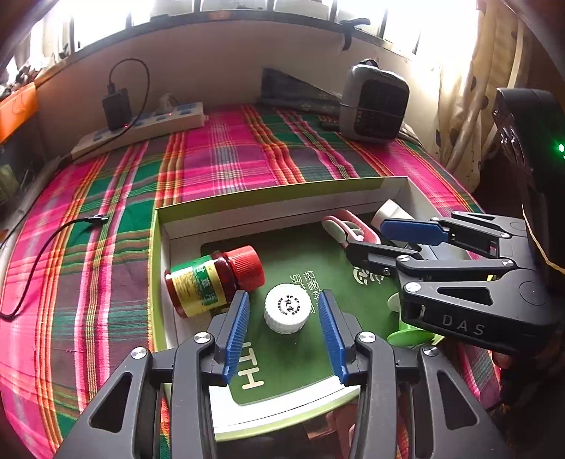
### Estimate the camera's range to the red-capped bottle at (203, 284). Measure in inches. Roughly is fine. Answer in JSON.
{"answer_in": 4}

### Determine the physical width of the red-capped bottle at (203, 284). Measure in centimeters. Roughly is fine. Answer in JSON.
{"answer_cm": 3}

